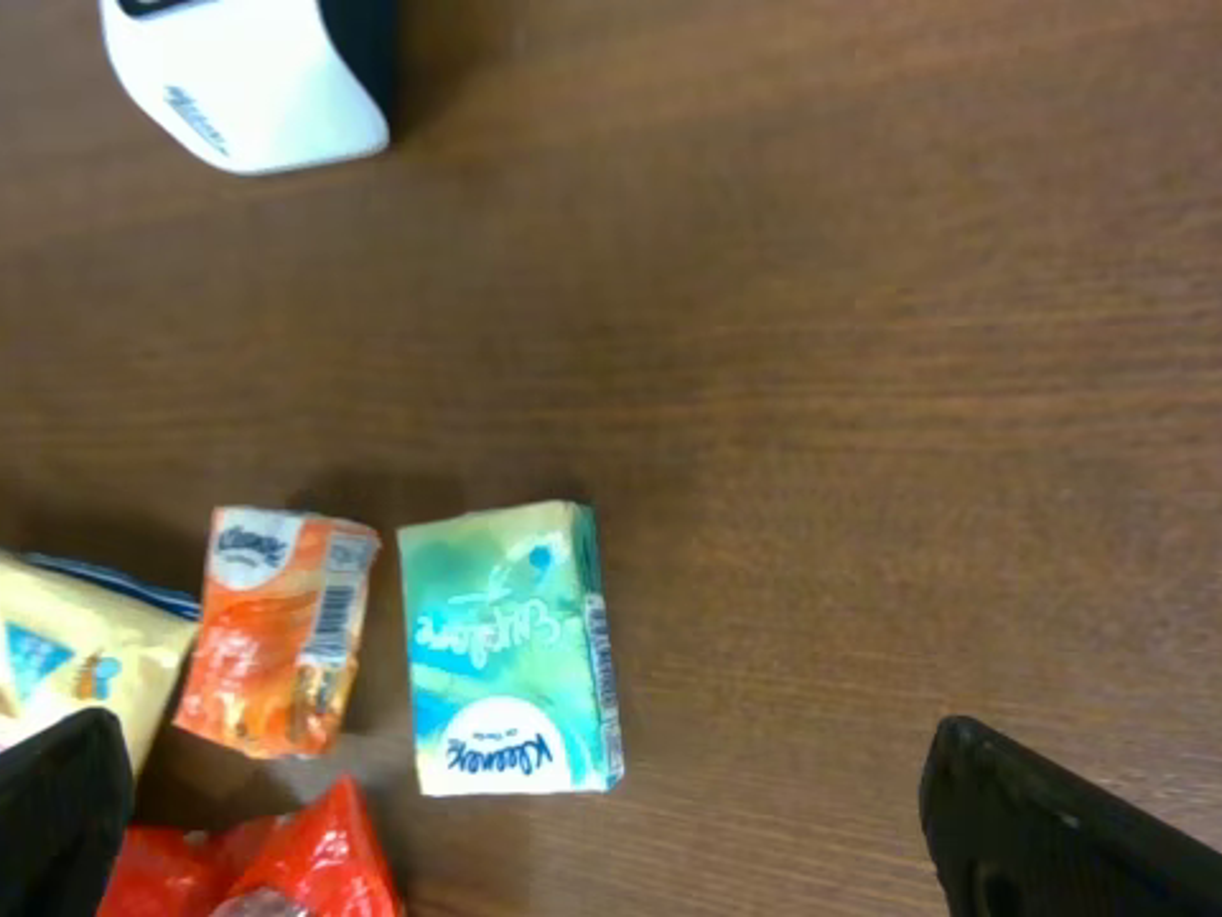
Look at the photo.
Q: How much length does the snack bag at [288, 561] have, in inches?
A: 2.8 inches
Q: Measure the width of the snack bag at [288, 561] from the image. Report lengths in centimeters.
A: 4.6 centimeters
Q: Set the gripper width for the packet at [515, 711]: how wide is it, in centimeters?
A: 5.3 centimeters
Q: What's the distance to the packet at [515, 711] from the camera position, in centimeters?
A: 21.0 centimeters
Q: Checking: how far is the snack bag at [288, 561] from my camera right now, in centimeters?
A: 24.6 centimeters
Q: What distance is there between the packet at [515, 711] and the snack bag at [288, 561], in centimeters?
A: 8.4 centimeters
